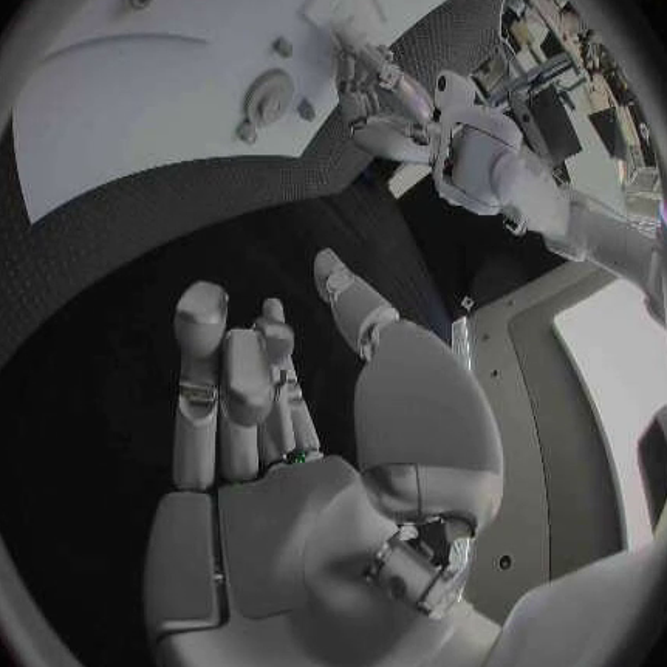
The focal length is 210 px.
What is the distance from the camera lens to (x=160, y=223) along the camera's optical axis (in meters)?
0.200

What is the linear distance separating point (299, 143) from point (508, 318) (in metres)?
2.775

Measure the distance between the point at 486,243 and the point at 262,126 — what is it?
2.920 metres

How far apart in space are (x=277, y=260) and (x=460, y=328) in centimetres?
257.6

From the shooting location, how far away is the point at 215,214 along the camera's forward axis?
29.5 cm

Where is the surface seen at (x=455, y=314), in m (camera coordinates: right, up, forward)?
(1.763, 0.219, 2.709)

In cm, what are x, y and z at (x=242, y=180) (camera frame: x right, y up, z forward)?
(-14.2, 19.6, 27.6)

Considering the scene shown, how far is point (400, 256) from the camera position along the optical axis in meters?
1.980

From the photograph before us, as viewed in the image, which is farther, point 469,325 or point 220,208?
point 469,325

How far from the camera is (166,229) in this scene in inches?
8.61

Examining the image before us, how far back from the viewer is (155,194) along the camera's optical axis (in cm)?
16.0

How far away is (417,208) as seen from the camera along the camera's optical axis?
2.320 m

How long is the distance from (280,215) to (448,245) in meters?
2.307

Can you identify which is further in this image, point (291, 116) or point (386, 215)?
point (386, 215)

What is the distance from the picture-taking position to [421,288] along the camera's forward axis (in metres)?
2.294

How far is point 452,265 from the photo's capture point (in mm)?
2457

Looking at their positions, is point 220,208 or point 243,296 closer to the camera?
point 220,208
